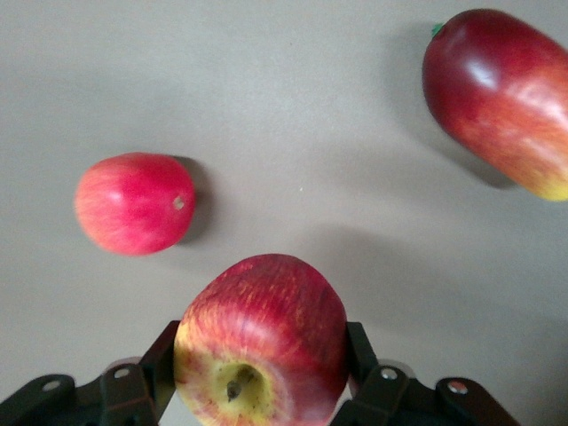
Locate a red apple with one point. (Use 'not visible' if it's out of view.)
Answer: <262, 332>
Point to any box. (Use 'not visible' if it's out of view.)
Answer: not visible
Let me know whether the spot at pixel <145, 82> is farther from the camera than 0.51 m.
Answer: No
